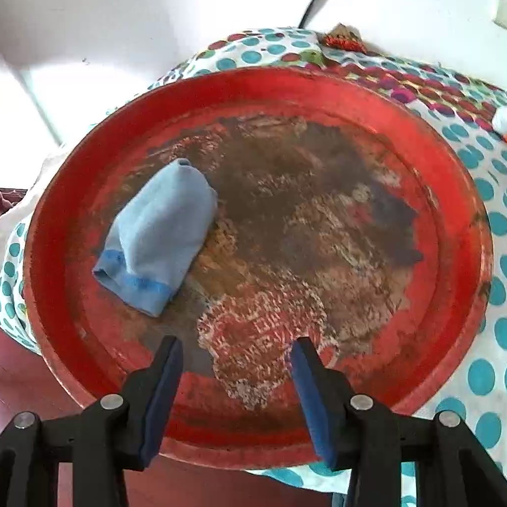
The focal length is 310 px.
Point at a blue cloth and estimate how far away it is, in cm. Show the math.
Position in the image: (156, 242)
Endpoints: (122, 299), (193, 166)
Apparent size = √((193 - 122)² + (299 - 166)²) = 151 px
True size ≈ 9.6 cm
Distance from the camera = focal length × true size / apparent size = 310 × 9.6 / 151 = 19.7 cm
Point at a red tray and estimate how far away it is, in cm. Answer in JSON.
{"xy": [475, 227], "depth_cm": 15.1}
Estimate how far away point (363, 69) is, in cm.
31.7
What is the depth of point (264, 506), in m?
0.56
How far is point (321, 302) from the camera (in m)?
0.18
